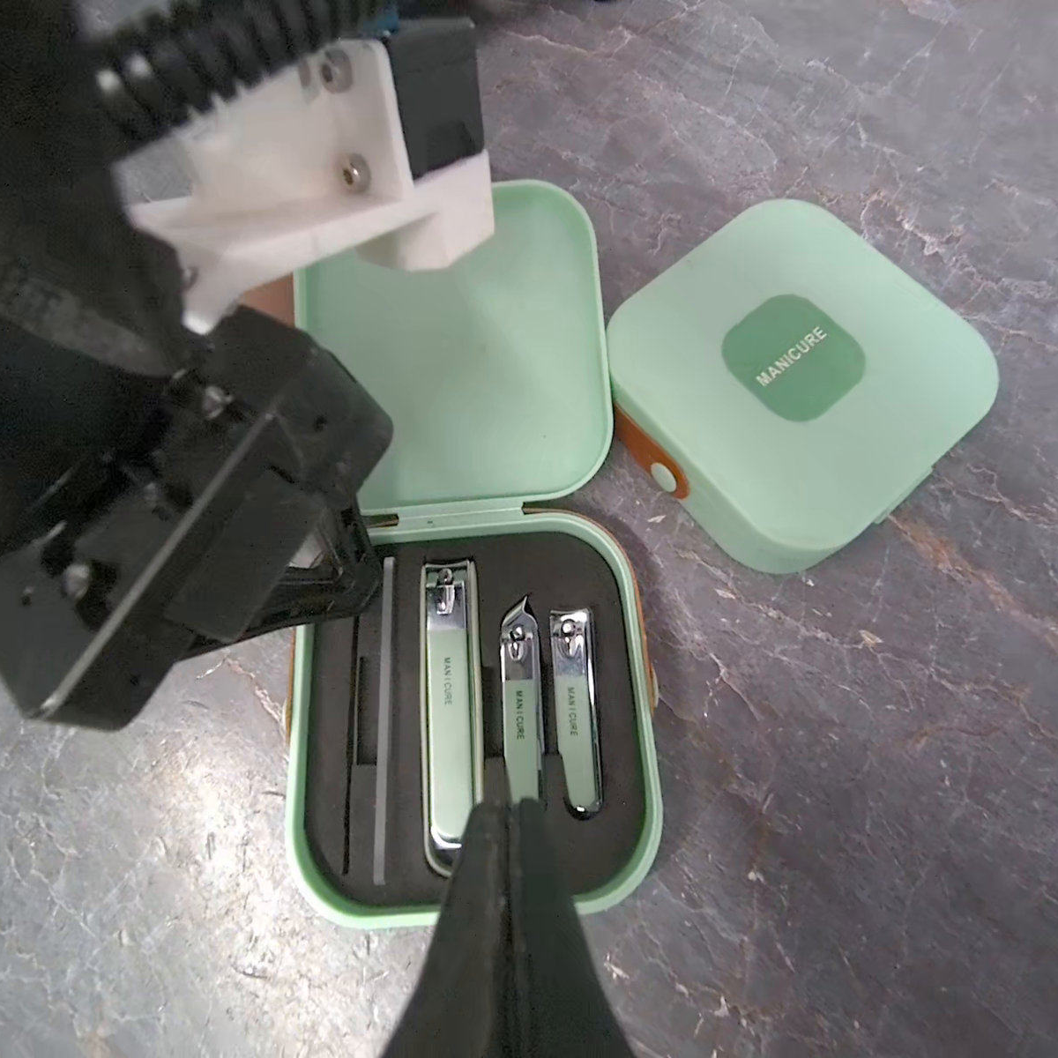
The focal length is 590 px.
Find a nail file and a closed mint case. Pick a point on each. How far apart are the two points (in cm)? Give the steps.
Nail file: at (383, 715), depth ≈ 18.3 cm
Closed mint case: at (897, 411), depth ≈ 19.5 cm
Difference across the image ≈ 18.9 cm
Depth difference = 19.5 - 18.3 = 1.2 cm
Distance = sqrt(difference across the image^2 + depth difference^2) = sqrt(18.9^2 + 1.2^2) = 18.9 cm
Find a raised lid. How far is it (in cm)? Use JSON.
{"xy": [458, 366], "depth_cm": 21.2}
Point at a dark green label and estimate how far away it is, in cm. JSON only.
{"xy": [790, 358], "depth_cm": 20.4}
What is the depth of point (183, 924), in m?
0.177
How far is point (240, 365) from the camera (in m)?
0.102
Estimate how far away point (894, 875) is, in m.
0.173
